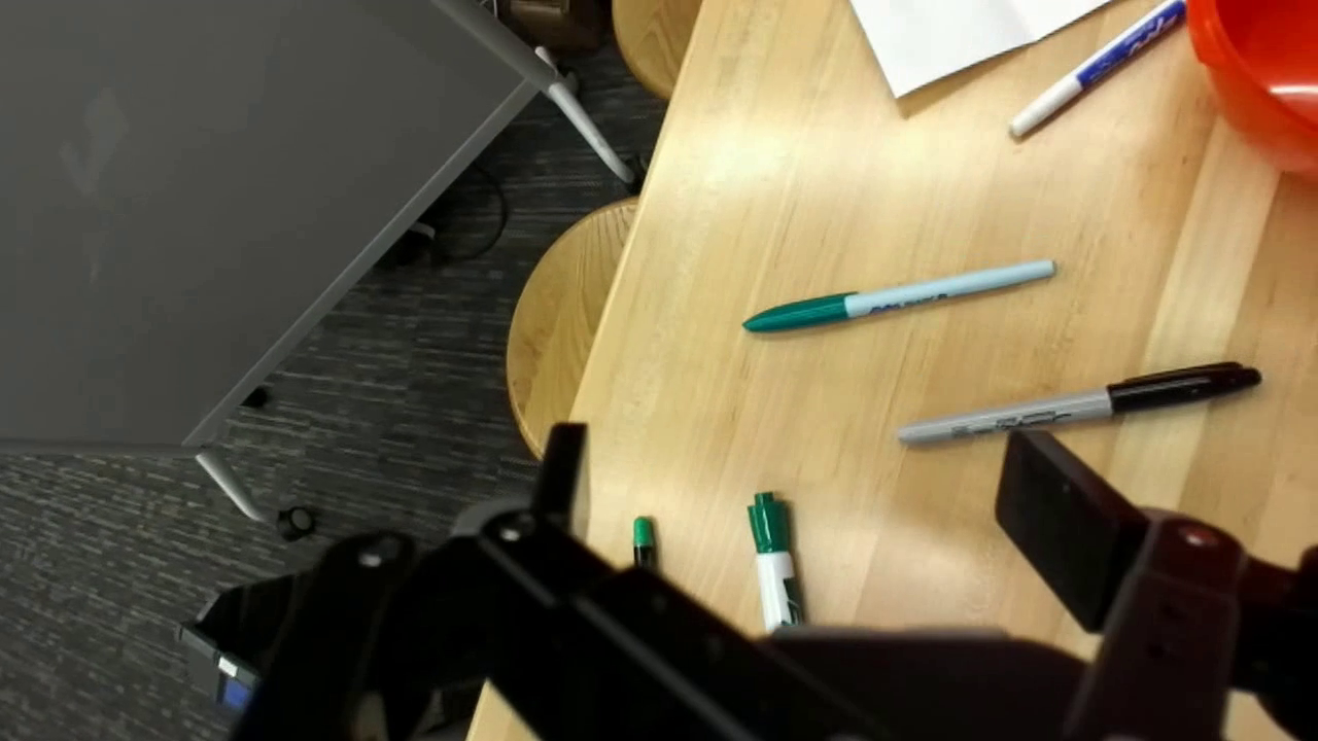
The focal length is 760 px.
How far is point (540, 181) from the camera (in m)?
1.741
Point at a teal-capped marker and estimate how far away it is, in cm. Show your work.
Pixel: (896, 296)
Edges: (744, 324), (1055, 272)
Apparent span = √((1055 − 744)² + (324 − 272)²) = 315 px
Real span ≈ 14.2 cm
Distance = focal length × real span / apparent span = 760 × 14.2 / 315 = 34.3 cm
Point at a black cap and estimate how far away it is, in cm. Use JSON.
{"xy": [1177, 389], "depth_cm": 29.8}
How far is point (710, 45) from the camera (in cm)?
43.4
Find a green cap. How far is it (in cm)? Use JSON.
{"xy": [769, 525], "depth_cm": 35.7}
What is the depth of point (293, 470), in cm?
197.0
